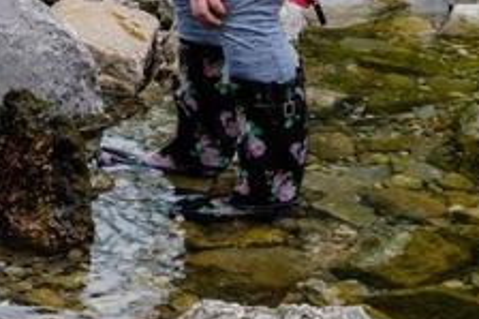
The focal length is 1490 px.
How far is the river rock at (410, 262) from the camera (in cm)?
362.5
